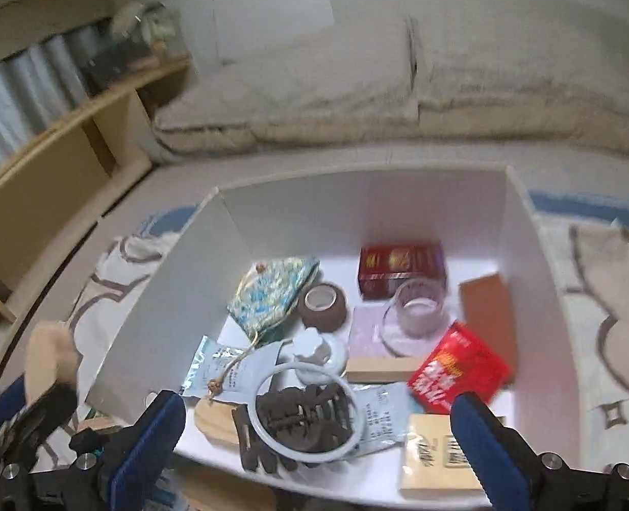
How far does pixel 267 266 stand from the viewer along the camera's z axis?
389 mm

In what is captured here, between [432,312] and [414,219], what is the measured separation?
10.2 cm

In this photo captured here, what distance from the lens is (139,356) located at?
22.4 cm

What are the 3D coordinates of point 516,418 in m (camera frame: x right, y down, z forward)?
(0.153, 0.116, 0.176)

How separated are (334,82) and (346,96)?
0.165 ft

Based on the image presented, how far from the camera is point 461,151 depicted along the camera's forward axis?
0.548m

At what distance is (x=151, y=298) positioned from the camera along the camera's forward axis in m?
0.245

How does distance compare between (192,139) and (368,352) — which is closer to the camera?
(368,352)

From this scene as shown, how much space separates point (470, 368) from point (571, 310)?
142mm

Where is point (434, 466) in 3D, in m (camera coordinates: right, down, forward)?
(0.077, 0.129, 0.154)

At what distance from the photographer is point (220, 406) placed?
0.237 metres

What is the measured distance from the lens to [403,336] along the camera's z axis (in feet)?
0.864

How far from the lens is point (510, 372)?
19.6cm

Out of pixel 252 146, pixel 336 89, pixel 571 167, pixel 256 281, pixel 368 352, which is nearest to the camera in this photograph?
pixel 368 352

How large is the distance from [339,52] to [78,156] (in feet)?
2.893

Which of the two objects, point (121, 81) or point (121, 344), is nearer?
point (121, 344)

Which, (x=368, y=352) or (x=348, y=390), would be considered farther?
(x=368, y=352)

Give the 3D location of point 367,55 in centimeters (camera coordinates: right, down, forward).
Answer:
(12.2, -48.9, 64.3)

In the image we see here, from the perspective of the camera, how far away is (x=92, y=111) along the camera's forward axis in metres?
0.634

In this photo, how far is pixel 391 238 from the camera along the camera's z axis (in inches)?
12.91

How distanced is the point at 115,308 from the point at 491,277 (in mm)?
490

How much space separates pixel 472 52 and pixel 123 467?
0.816 meters

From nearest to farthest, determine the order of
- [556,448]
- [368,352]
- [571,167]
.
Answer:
[556,448] → [368,352] → [571,167]
